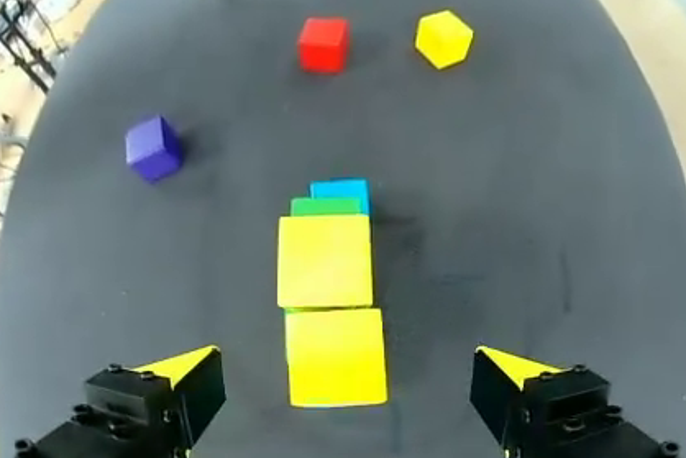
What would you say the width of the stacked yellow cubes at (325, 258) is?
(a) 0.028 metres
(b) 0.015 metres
(a)
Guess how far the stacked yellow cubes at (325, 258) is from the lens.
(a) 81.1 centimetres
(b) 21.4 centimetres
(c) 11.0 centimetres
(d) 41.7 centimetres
(c)
